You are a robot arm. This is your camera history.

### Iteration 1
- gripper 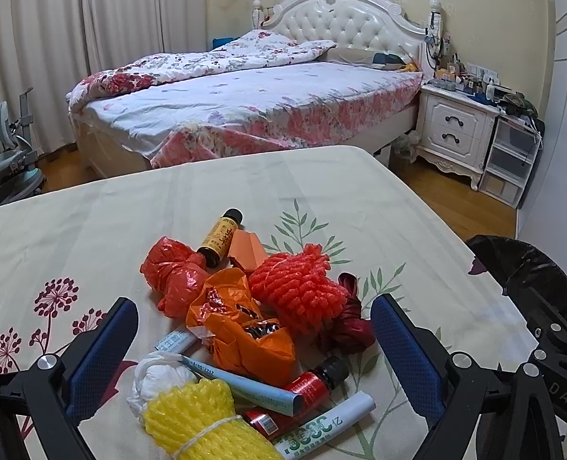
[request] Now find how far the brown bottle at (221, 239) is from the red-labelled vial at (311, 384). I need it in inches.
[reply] Approx. 6.2 inches.

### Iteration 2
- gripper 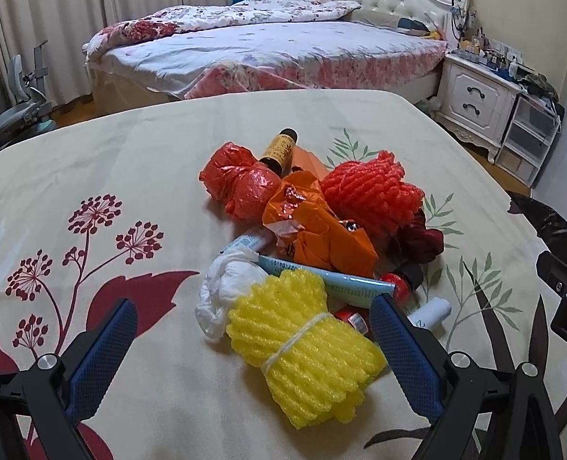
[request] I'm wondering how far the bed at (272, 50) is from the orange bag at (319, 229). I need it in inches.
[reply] Approx. 28.1 inches.
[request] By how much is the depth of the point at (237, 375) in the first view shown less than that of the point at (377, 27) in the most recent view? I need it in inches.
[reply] 53.6 inches.

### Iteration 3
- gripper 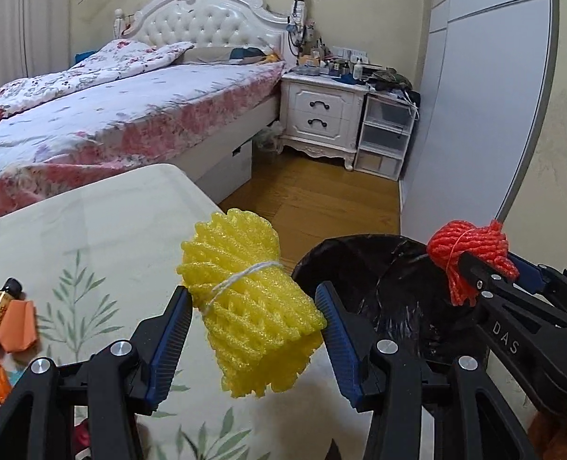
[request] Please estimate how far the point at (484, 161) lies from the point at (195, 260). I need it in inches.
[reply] Approx. 26.8 inches.
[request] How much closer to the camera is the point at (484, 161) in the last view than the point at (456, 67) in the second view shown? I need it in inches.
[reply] 32.0 inches.
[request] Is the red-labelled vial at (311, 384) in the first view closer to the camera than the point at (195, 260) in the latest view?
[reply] No.

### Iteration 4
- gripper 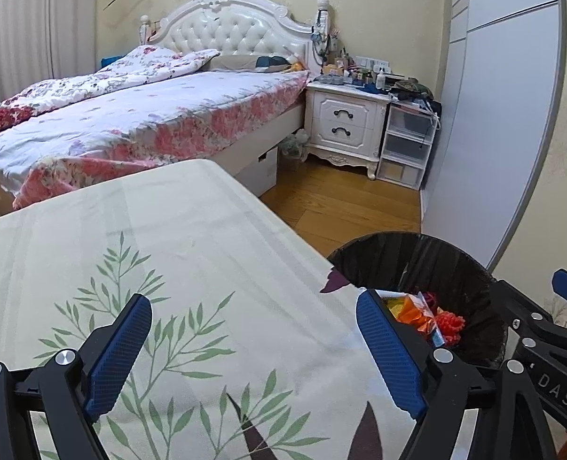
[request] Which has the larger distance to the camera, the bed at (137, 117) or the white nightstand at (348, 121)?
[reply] The white nightstand.
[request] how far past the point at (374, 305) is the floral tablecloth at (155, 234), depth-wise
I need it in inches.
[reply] Approx. 7.3 inches.
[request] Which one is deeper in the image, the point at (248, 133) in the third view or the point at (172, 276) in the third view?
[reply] The point at (248, 133) in the third view.
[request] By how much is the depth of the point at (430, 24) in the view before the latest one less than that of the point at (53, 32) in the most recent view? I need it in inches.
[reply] 10.5 inches.
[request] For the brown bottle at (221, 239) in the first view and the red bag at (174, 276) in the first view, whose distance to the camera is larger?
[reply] The brown bottle.
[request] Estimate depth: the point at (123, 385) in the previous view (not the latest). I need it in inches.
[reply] Approx. 2.3 inches.
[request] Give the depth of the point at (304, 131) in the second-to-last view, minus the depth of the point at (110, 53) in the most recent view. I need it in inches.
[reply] -23.4 inches.
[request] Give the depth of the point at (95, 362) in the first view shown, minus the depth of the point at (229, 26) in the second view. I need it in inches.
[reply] -43.6 inches.
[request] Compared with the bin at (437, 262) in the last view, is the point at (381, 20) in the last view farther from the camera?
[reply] Yes.
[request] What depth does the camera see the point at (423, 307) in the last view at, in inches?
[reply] Approx. 13.7 inches.
